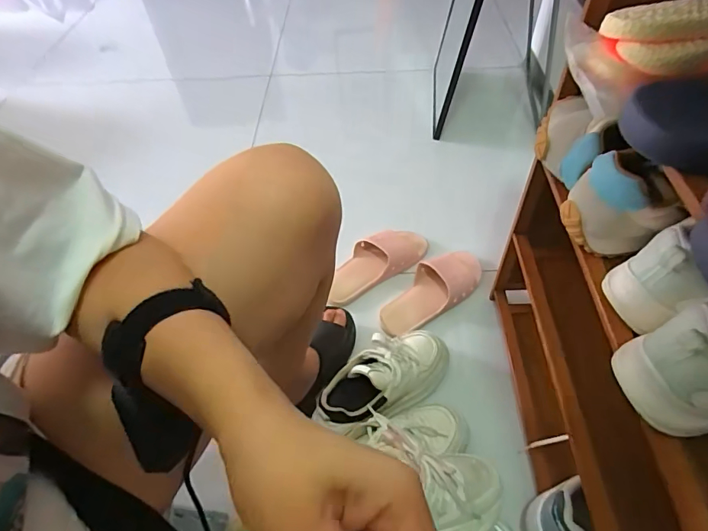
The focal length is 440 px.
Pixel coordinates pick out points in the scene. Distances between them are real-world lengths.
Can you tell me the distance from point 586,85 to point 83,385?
1.531ft

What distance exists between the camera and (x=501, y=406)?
2.400 feet

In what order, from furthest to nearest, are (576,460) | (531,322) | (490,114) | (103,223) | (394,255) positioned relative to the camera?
(490,114) > (394,255) > (531,322) > (576,460) > (103,223)

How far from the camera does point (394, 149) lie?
1.109 meters

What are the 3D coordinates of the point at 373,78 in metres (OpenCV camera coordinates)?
(0.063, -0.585, 1.369)

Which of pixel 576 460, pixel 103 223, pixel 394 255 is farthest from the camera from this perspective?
pixel 394 255

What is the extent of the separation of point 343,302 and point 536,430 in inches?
15.40

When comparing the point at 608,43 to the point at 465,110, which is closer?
the point at 608,43

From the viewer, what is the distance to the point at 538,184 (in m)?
0.596

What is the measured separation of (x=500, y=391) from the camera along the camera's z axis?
2.429ft

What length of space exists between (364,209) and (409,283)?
0.886 feet

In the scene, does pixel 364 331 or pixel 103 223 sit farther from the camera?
pixel 364 331

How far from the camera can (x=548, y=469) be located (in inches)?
23.63

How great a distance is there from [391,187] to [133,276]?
847mm

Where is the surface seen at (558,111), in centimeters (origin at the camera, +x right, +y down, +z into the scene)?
(23.0, -17.3, 48.2)

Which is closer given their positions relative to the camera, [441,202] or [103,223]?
[103,223]

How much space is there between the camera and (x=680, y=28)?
1.088 ft

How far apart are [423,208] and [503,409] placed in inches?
20.26

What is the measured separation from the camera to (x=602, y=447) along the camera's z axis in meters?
0.538

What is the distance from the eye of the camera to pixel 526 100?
4.351 ft

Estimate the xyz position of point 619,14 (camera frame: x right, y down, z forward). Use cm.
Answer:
(22.1, -20.9, 35.5)

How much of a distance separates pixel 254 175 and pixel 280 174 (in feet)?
0.062

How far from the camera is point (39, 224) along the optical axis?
0.253 m
